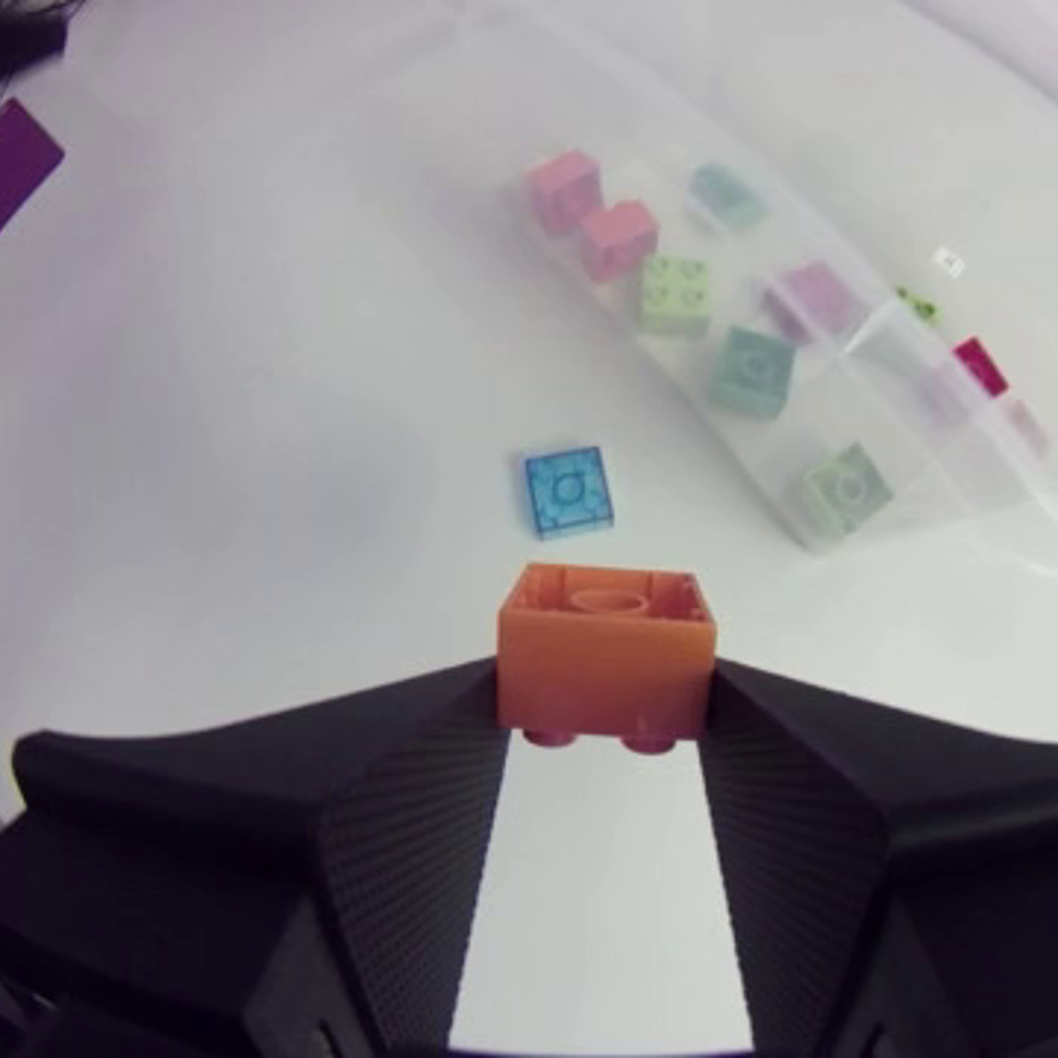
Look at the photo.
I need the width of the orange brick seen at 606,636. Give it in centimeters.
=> 2.9
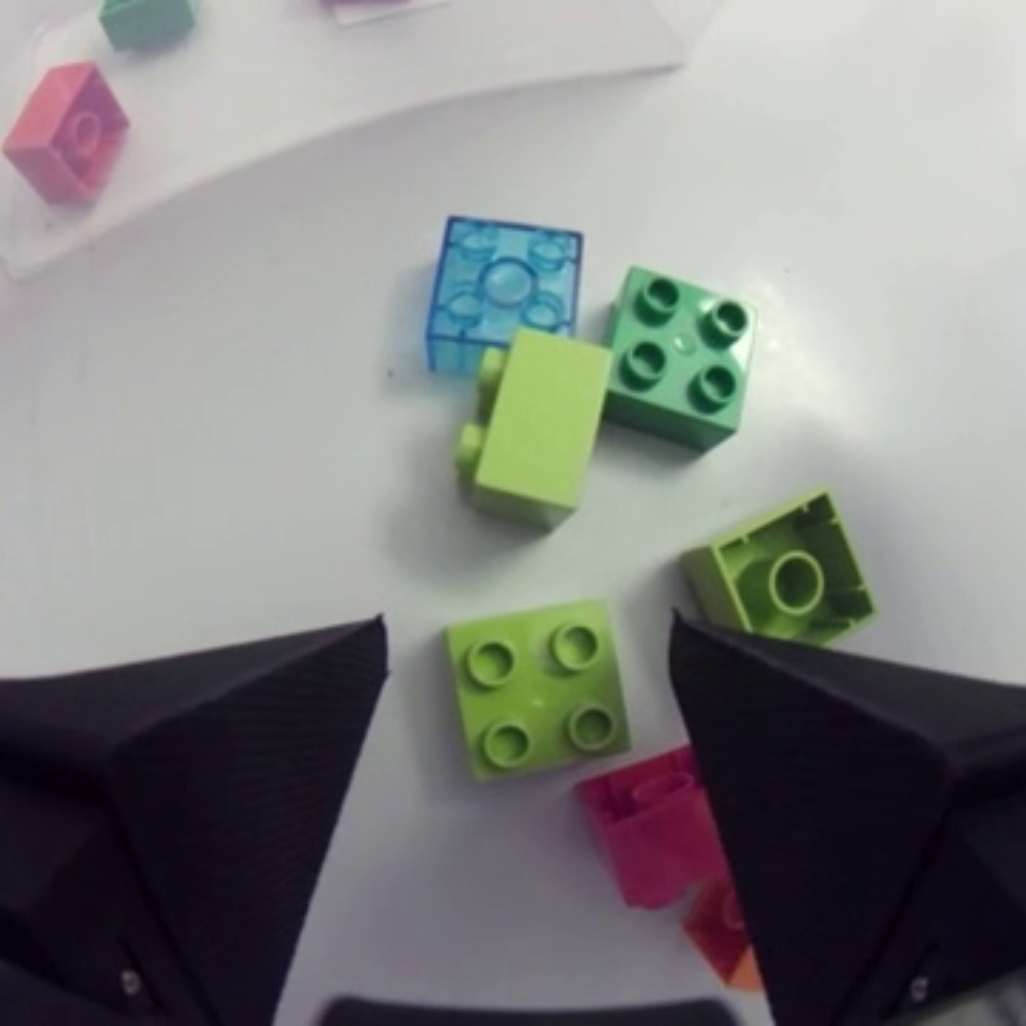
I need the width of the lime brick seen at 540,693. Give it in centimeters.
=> 3.2
